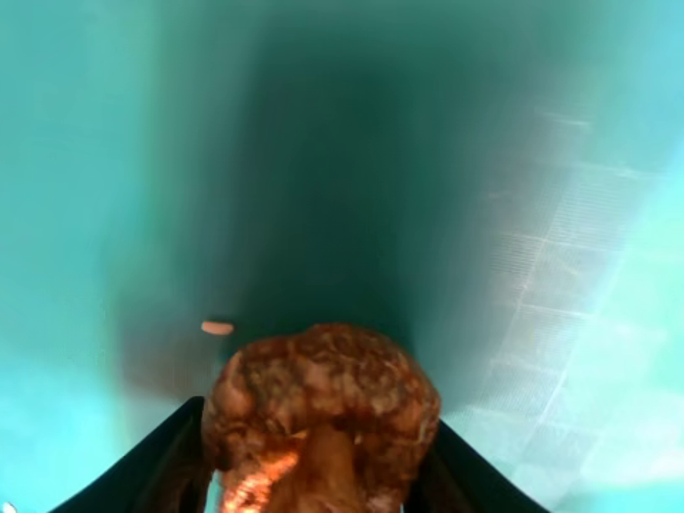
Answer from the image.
### From the viewpoint of this shot, is the brown lumpy scrap located at x=321, y=392 under 0.12 m away? (Y/N)
Y

### I want to know how far the teal tray located at x=23, y=171 is from the camera. (in m) A rough figure will do.
0.08 m

### Depth to the spot at pixel x=261, y=297, please. (in m) A rough figure will do.
0.09 m

### which is deeper the spot at pixel x=7, y=441 or the spot at pixel x=683, y=248
The spot at pixel x=7, y=441

### From where this photo was taken, how far away is the spot at pixel x=401, y=200 in m? A rough figure will do.
0.08 m

### What's the distance to the spot at pixel x=232, y=348 from the camera position in m? A rough figure will do.
0.09 m

### What's the as-the-crow-flies distance from the brown lumpy scrap located at x=321, y=392 to the teal tray located at x=23, y=171 in m? A rough figure will do.
0.07 m

